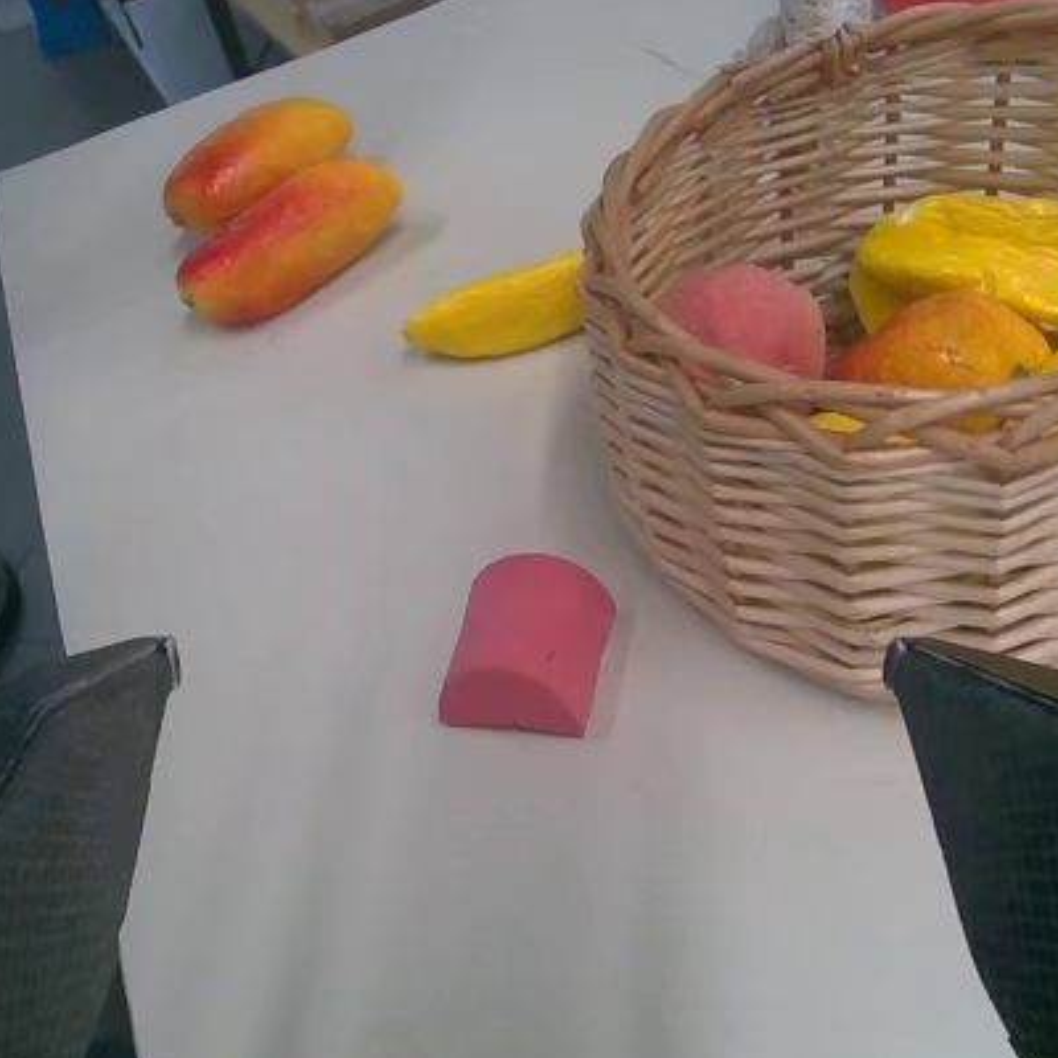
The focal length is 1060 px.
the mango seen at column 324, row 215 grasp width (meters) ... 0.043
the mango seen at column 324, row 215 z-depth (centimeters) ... 47.2
